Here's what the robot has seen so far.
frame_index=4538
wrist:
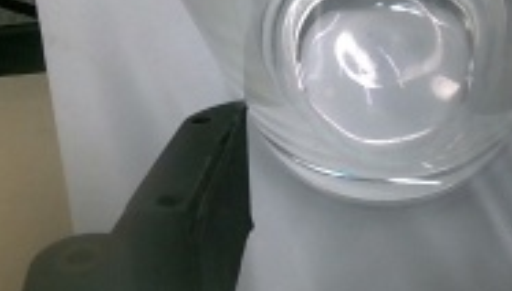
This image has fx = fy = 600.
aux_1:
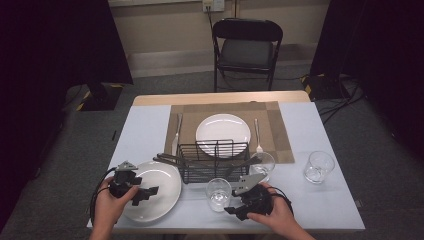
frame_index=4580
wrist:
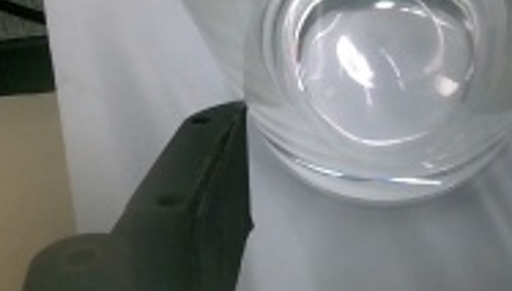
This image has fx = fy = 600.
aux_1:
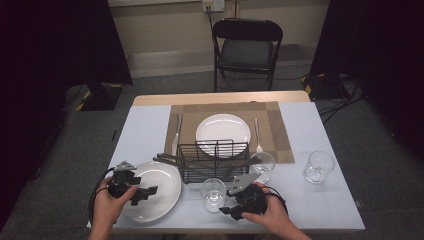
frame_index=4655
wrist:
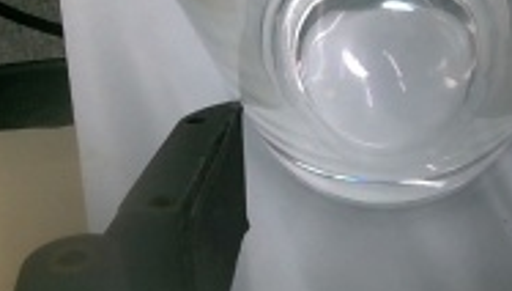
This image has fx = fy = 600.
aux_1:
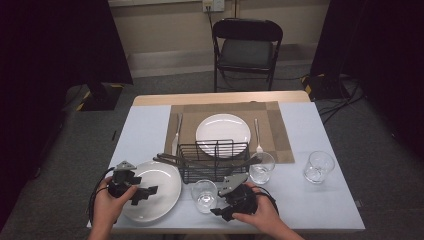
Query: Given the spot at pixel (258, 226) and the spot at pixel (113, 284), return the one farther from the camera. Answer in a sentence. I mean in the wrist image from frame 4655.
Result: Of the spot at pixel (258, 226) and the spot at pixel (113, 284), the more distant from the viewpoint is the spot at pixel (258, 226).
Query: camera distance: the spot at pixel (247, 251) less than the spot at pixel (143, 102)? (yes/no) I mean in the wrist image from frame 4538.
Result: yes
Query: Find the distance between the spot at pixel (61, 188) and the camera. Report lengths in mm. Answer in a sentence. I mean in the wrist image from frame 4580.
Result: The spot at pixel (61, 188) is at a depth of 234 mm.
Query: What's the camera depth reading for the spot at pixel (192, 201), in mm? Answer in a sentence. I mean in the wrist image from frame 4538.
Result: The distance from the camera to the spot at pixel (192, 201) is 76 mm.
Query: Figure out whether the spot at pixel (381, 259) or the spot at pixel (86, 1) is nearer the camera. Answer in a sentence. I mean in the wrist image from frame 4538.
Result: Measured from the camera, the closer of the spot at pixel (86, 1) and the spot at pixel (381, 259) is the spot at pixel (381, 259).
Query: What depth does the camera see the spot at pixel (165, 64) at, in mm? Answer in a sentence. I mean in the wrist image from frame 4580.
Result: The depth of the spot at pixel (165, 64) is 156 mm.
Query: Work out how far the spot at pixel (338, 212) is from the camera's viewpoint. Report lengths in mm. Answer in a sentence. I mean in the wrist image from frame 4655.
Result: From where the picture was taken, the spot at pixel (338, 212) is about 120 mm away.
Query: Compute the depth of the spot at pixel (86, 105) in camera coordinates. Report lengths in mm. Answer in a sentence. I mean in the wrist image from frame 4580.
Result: The distance between the lens and the spot at pixel (86, 105) is 155 mm.
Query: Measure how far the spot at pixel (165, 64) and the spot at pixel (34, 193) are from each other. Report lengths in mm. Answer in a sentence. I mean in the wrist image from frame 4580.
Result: The spot at pixel (165, 64) and the spot at pixel (34, 193) sit about 105 mm from each other.
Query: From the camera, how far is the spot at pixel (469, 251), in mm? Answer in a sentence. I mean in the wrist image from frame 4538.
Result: The camera depth at the spot at pixel (469, 251) is 121 mm.
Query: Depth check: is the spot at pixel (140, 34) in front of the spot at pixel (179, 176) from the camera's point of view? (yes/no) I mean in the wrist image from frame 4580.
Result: no
